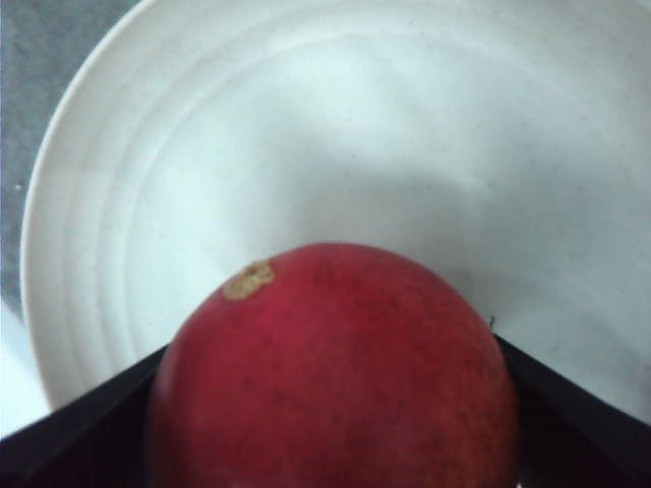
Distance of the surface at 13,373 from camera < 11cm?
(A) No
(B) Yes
A
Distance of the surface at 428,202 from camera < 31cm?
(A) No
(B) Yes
B
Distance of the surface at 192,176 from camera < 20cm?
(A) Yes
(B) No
A
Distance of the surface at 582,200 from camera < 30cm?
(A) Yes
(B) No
A
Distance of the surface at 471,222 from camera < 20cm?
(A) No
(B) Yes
B
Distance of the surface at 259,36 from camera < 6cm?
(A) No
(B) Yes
A
